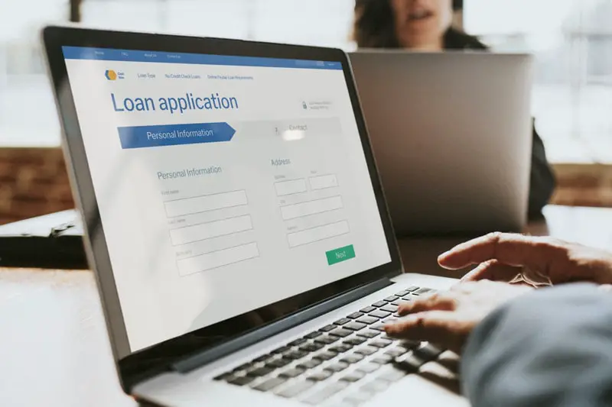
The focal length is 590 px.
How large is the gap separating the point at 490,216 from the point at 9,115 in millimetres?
2975

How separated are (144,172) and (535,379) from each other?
0.36m

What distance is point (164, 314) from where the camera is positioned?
0.50m

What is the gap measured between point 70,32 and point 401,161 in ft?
2.01

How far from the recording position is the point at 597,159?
248cm

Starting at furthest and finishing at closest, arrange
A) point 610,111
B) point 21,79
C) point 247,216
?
point 21,79
point 610,111
point 247,216

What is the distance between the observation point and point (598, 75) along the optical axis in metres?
2.70

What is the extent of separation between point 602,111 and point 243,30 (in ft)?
5.63

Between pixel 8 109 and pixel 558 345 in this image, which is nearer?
pixel 558 345

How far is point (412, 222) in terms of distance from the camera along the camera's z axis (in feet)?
3.43

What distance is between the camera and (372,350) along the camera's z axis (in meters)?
0.51

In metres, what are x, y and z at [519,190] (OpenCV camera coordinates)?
(0.37, -0.02, 1.02)

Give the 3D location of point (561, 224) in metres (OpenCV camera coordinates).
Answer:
(0.51, 0.04, 1.18)

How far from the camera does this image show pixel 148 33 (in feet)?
1.92

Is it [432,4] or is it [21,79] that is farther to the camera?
[21,79]

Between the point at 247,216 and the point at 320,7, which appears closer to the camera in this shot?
the point at 247,216

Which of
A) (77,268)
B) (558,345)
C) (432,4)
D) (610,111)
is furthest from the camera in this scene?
(610,111)

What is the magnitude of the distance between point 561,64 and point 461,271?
223cm

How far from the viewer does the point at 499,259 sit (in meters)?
0.71

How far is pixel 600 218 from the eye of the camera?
125 centimetres

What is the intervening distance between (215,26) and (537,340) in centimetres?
275

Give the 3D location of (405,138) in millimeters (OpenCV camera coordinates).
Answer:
(166, -109, 989)

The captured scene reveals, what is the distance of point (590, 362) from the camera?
323mm
